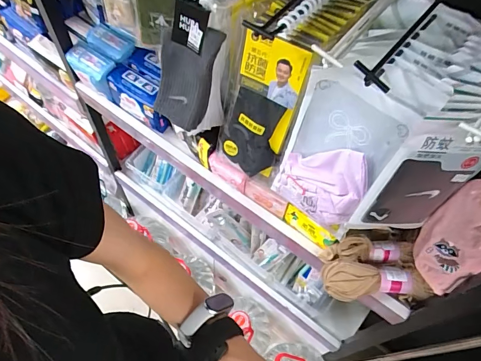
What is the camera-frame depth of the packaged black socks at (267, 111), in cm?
54.7
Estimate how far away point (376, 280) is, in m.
0.601
